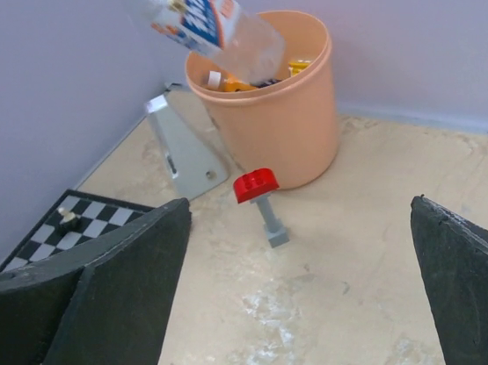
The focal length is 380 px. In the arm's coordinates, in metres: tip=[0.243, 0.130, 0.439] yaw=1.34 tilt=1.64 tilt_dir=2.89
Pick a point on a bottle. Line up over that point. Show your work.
Bottle: at (203, 18)
Spot straight below the gripper: below the picture
Gap right in the picture ≈ -0.097 m
Gap up in the picture ≈ 0.278 m
Picture right, in the arm's axes = (cos(yaw), sin(yaw)) = (cos(1.34), sin(1.34)) = (0.229, 0.973)
Picture up, in the arm's axes = (-sin(yaw), cos(yaw)) = (-0.973, 0.229)
Move = gap right * picture right + gap up * picture up = -0.097 * (0.229, 0.973) + 0.278 * (-0.973, 0.229) = (-0.293, -0.031) m
Goal = tip + move = (0.243, 0.130) + (-0.293, -0.031) = (-0.050, 0.099) m
Distance to move = sqrt((-0.293)^2 + (-0.031)^2) = 0.295 m
Lined up before moving (within 0.02 m)? 0.295 >= 0.02, so no
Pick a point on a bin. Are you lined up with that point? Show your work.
Bin: at (282, 119)
Spot straight below the gripper: below the picture
Gap right in the picture ≈ -0.067 m
Gap up in the picture ≈ 0.368 m
Picture right, in the arm's axes = (cos(yaw), sin(yaw)) = (cos(1.34), sin(1.34)) = (0.229, 0.973)
Picture up, in the arm's axes = (-sin(yaw), cos(yaw)) = (-0.973, 0.229)
Move = gap right * picture right + gap up * picture up = -0.067 * (0.229, 0.973) + 0.368 * (-0.973, 0.229) = (-0.373, 0.019) m
Goal = tip + move = (0.243, 0.130) + (-0.373, 0.019) = (-0.130, 0.149) m
Distance to move = sqrt((-0.373)^2 + 0.019^2) = 0.373 m
Lined up (within 0.02 m)? 0.373 >= 0.02, so no
